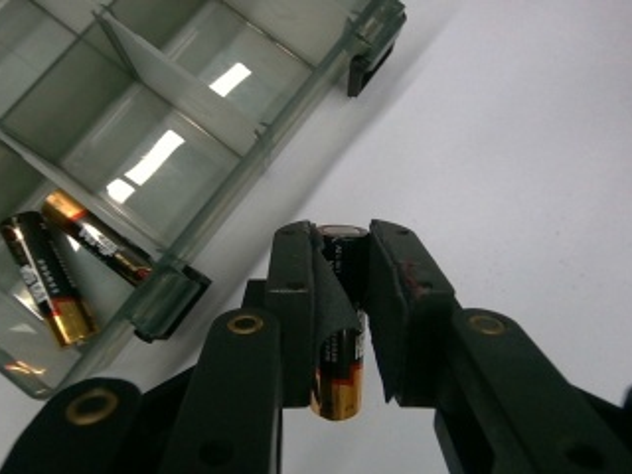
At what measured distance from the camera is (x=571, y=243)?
18.0 centimetres

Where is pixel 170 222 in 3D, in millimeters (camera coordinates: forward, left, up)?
(161, 55, 6)

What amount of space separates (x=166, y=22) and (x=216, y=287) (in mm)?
102

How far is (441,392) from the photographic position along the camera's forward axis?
2.58 inches

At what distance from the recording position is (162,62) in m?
0.129

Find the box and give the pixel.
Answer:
(176,89)

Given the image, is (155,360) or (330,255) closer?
(330,255)

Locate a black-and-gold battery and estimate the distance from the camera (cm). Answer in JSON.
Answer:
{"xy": [338, 380], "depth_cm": 9.9}

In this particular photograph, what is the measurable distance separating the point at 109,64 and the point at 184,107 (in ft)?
0.095

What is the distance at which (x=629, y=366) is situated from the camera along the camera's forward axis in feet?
0.576

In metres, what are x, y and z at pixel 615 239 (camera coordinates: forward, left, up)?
(0.183, -0.125, -0.001)

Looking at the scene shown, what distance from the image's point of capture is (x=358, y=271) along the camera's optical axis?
0.095 metres

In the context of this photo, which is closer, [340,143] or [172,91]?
[172,91]

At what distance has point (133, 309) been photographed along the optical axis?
119 mm

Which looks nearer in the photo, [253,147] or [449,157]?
[253,147]

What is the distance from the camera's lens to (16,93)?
16.1 centimetres

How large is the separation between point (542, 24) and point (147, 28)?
0.168 metres

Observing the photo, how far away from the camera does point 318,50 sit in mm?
163

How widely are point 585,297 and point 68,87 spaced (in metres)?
0.208
